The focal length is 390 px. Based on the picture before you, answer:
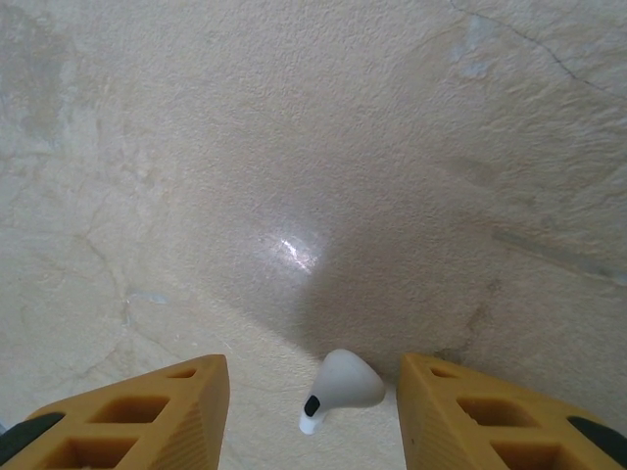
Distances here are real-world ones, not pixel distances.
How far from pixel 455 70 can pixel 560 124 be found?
2.2 centimetres

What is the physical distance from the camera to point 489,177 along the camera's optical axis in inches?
3.01

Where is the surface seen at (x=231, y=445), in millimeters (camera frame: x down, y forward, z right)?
(73, 131, -27)

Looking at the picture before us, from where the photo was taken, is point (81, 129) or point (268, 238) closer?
point (268, 238)

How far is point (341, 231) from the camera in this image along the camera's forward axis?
0.309 ft

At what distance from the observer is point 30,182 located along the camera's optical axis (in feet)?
0.500

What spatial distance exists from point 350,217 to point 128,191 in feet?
0.257

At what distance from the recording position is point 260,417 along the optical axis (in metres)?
0.122

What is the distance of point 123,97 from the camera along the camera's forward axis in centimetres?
11.8

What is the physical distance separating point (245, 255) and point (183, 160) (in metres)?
0.033

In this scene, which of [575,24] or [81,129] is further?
[81,129]

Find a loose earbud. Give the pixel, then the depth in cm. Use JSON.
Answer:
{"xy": [339, 382], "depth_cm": 9.0}

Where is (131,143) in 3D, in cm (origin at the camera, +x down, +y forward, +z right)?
(-2.8, 12.1, -5.7)

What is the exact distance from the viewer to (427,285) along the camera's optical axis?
8.7cm

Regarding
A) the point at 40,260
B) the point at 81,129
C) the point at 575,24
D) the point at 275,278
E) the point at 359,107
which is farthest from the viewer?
the point at 40,260

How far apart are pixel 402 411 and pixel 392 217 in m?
0.046

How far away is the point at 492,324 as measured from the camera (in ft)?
0.271

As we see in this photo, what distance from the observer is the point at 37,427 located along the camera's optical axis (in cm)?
6.1
